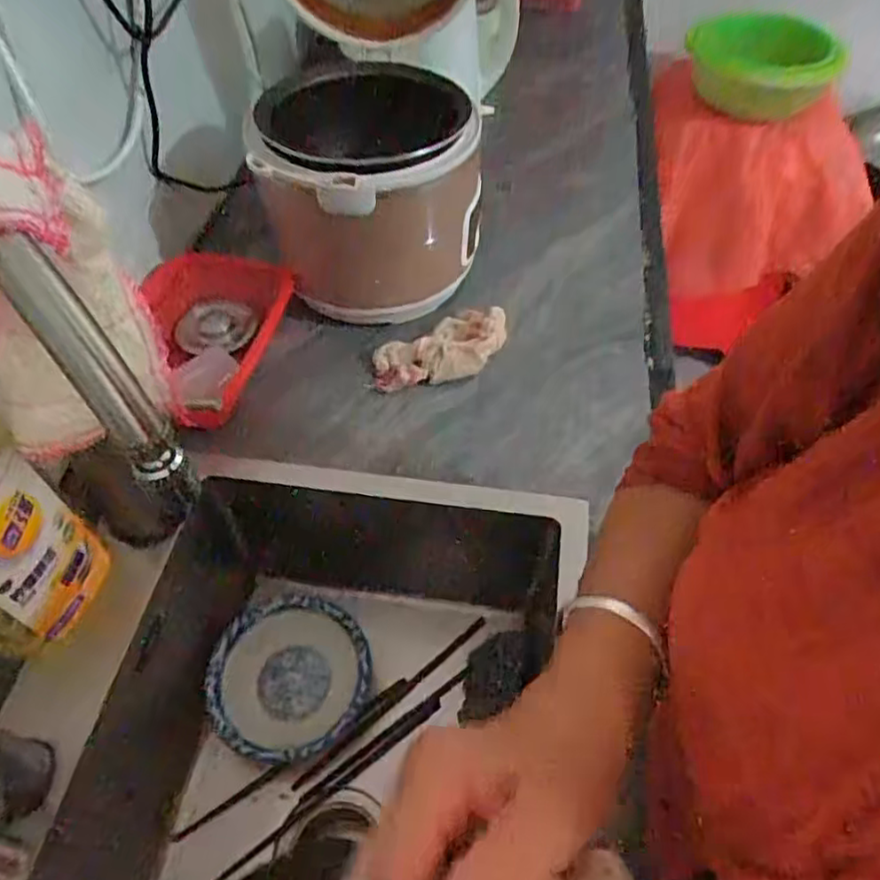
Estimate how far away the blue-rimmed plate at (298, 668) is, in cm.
66.7
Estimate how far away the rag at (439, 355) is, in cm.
69.2
